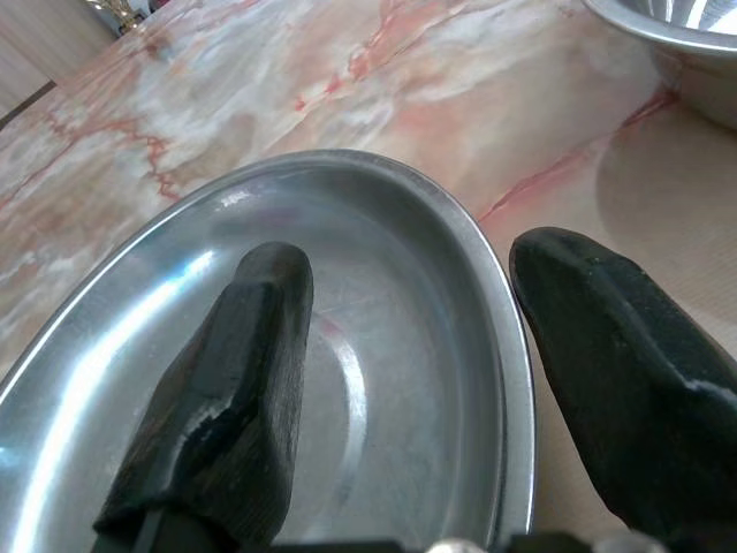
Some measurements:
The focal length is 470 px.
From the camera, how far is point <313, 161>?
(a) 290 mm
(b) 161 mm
b
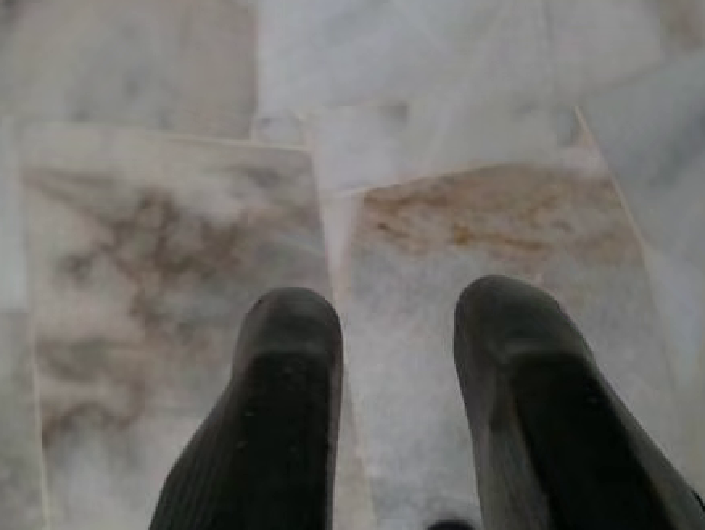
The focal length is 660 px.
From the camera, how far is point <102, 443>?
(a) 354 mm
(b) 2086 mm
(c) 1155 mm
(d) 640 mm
d
